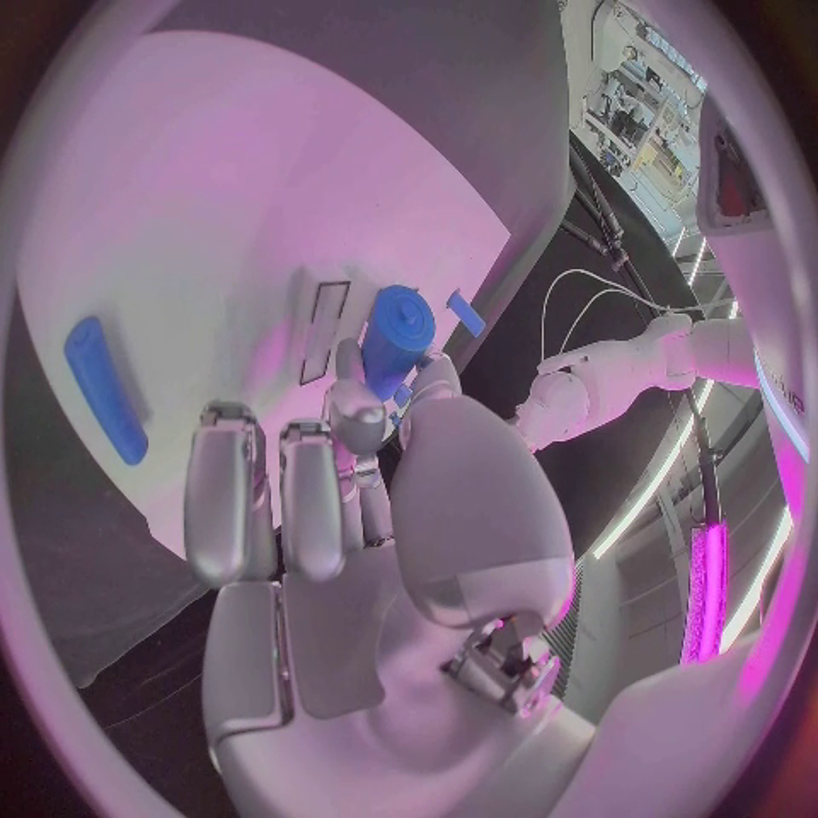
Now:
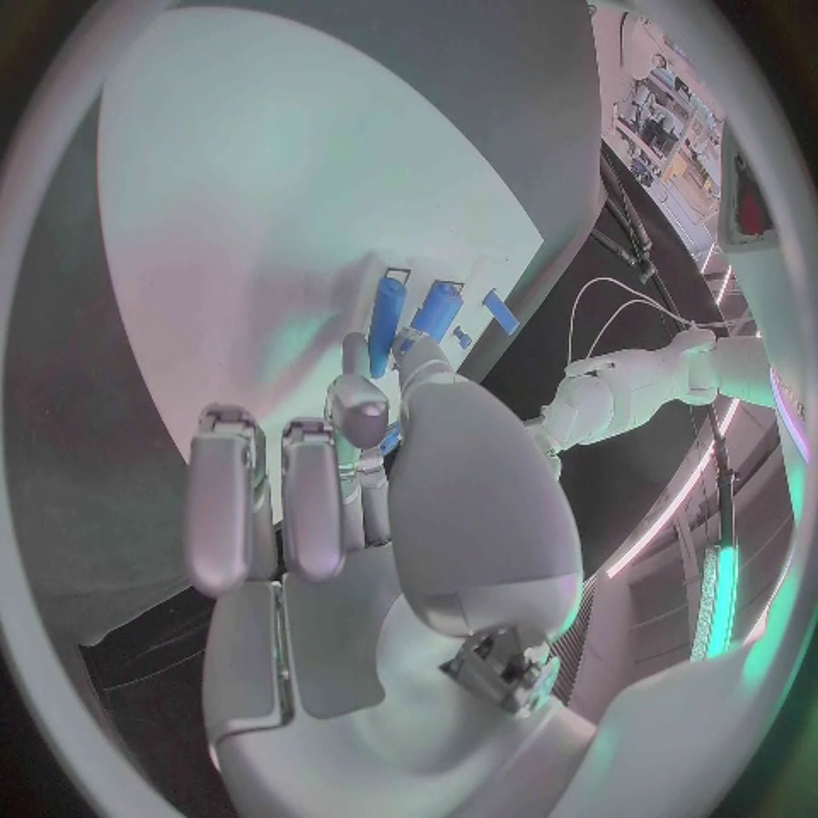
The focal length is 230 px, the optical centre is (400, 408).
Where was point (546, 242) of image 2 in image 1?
[513, 238]
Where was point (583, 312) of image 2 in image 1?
[555, 307]
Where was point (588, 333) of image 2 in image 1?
[561, 327]
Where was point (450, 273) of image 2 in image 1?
[406, 278]
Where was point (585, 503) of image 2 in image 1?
[565, 494]
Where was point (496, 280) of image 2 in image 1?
[460, 280]
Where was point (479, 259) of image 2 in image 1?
[439, 261]
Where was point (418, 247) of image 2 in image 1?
[362, 253]
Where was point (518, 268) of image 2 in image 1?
[485, 267]
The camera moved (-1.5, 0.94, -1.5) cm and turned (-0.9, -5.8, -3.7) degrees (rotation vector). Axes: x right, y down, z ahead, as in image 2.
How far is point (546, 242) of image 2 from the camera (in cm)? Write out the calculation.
Match in image 1: (513, 238)
Lens distortion: too large to triangulate
Estimated depth ≈ 26.8 cm
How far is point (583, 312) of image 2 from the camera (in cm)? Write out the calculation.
Match in image 1: (555, 307)
Lens distortion: too large to triangulate
Estimated depth ≈ 54.1 cm
